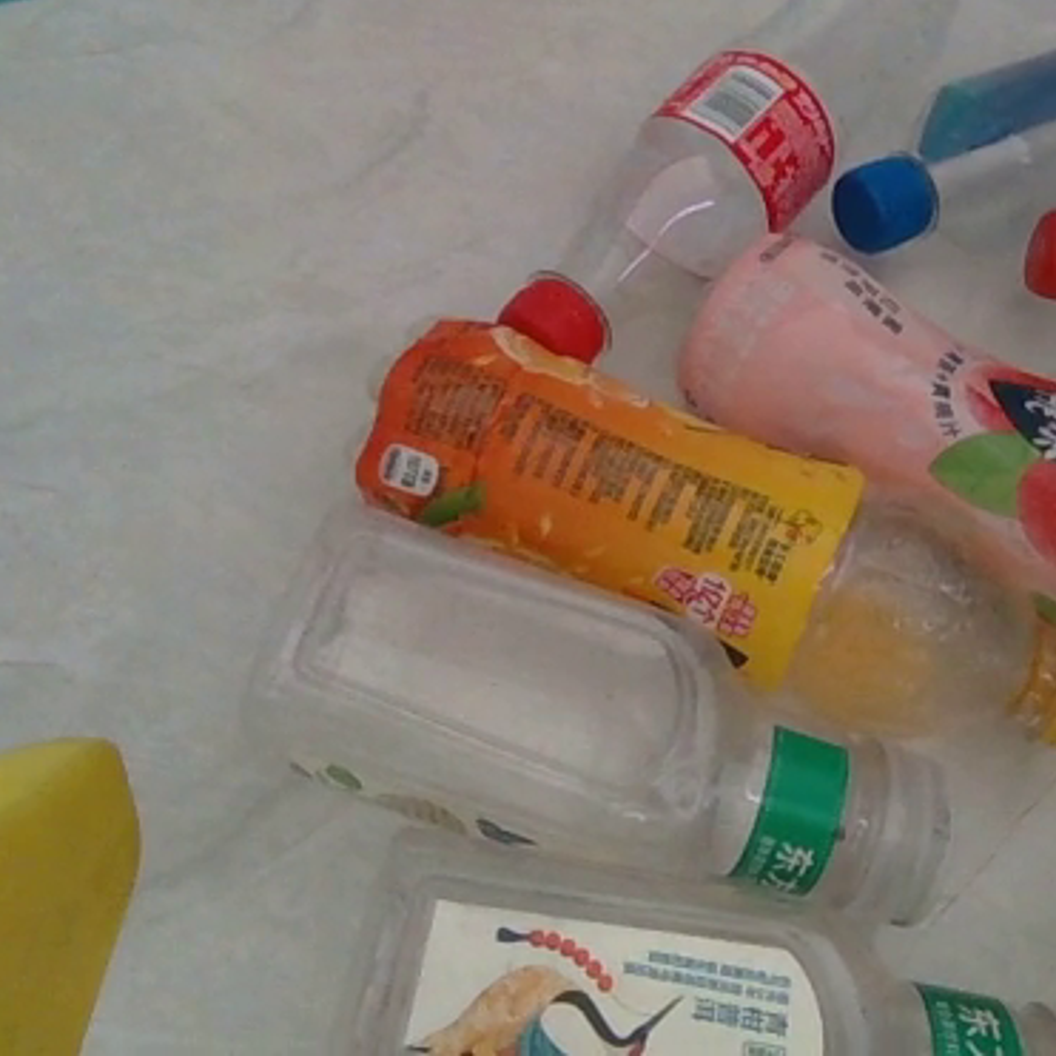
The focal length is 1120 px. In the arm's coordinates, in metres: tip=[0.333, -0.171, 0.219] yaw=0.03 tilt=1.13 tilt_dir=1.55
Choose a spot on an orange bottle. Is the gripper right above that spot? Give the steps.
Orange bottle: pixel (616, 502)
Going straight down, the gripper lands: below the picture
Error right in the picture ~ 0.014 m
Error up in the picture ~ 0.117 m
Picture right, in the arm's axes = (cos(yaw), sin(yaw)) = (cos(0.03), sin(0.03)) = (1.000, 0.030)
Picture up, in the arm's axes = (-sin(yaw), cos(yaw)) = (-0.030, 1.000)
Move = error right * picture right + error up * picture up = 0.014 * (1.000, 0.030) + 0.117 * (-0.030, 1.000) = (0.010, 0.117) m
Target = tip + move = (0.333, -0.171) + (0.010, 0.117) = (0.343, -0.054) m
Distance to move = sqrt(0.010**2 + 0.117**2) = 0.117 m
Lined up (within 0.02 m)? 0.117 >= 0.02, so no
